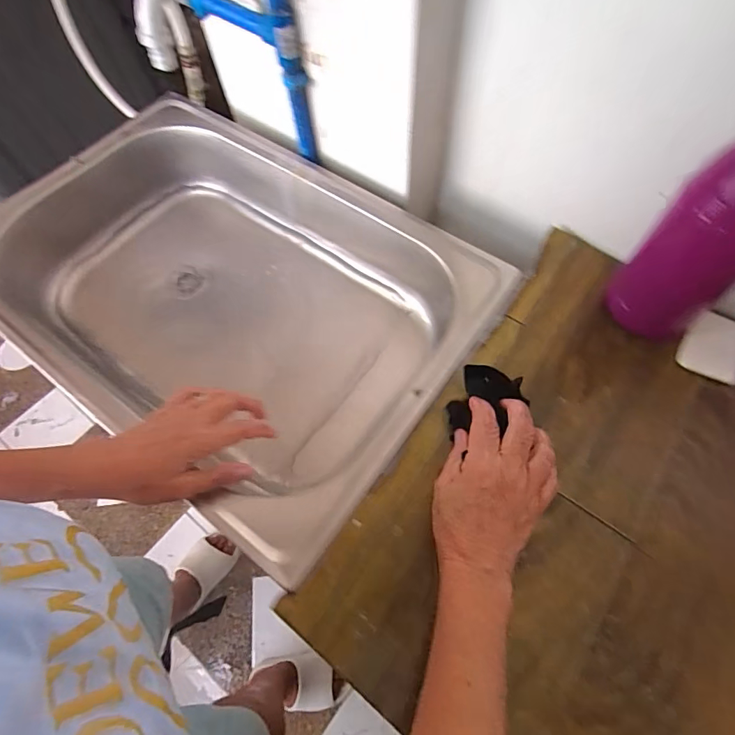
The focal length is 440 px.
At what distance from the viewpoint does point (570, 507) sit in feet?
1.252

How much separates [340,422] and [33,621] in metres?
0.368

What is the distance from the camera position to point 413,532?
381 mm

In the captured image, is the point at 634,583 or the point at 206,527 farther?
the point at 206,527

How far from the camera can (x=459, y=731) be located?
270 millimetres

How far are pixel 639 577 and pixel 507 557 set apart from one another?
0.121 m

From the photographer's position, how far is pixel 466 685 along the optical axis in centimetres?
28.3

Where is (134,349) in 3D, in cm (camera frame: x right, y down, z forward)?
(-31.4, -2.6, 59.8)

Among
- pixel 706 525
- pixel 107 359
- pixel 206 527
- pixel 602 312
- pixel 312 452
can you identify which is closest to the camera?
pixel 706 525

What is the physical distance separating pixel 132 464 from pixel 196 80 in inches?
25.52

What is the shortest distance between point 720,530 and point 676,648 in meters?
0.104

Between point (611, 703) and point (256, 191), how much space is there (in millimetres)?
710

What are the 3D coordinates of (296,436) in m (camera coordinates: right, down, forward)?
(-0.088, 0.083, 0.545)

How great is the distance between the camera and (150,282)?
0.650 meters

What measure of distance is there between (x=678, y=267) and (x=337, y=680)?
107.0 cm

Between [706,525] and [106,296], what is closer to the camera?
[706,525]

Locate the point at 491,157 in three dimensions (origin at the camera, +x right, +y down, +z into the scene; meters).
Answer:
(0.158, -0.270, 0.544)

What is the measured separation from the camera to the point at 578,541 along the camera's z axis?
37.2cm

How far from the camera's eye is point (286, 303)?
632 mm

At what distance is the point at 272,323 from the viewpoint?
2.043 ft

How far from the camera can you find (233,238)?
681 millimetres

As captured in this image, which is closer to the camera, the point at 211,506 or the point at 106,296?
the point at 211,506

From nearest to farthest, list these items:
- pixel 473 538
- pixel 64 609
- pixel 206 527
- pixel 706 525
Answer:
1. pixel 64 609
2. pixel 473 538
3. pixel 706 525
4. pixel 206 527
